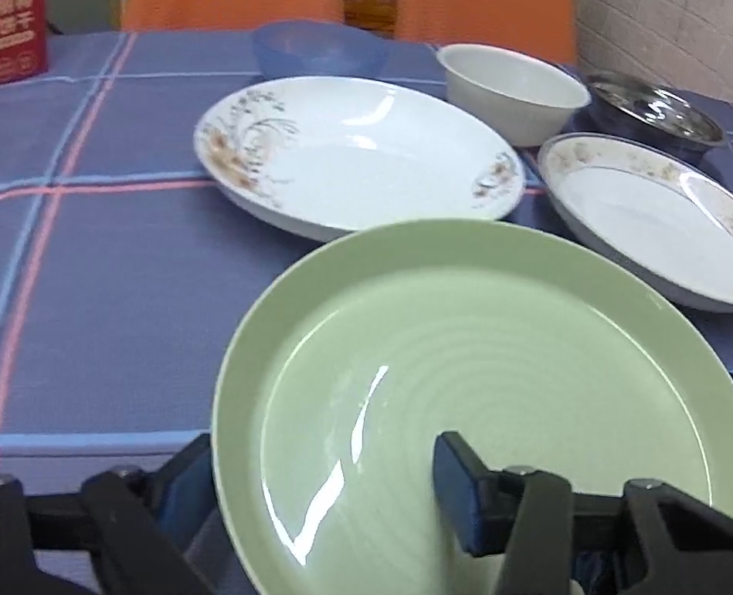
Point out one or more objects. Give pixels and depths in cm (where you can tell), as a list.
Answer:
- floral plate (358, 155): 34.7 cm
- blue bowl (319, 47)
- green plate (489, 402): 16.8 cm
- gold-rimmed plate (666, 217): 35.8 cm
- white bowl (512, 89)
- steel bowl (655, 120)

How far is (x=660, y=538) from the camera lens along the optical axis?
0.073 meters

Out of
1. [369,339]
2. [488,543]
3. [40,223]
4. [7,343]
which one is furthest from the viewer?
[40,223]

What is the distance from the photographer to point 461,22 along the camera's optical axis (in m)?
0.952

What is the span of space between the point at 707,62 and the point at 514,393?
97.1 centimetres

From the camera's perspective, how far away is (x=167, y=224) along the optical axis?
0.894 ft

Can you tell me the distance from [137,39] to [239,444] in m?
0.469

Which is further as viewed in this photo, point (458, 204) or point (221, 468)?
point (458, 204)

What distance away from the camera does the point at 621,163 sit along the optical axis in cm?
38.0

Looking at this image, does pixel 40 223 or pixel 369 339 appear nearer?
pixel 369 339

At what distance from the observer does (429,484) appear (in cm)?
15.4

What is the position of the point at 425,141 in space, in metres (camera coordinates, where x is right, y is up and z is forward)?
(0.038, 0.099, 0.356)

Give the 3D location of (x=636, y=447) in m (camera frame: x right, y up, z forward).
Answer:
(0.084, -0.046, 0.161)

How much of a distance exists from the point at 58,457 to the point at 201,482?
0.277 ft

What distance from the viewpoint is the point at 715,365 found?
0.165m

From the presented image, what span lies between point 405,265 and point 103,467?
12.2 cm

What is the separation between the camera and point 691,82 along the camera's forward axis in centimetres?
87.8

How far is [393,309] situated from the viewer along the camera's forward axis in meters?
0.183
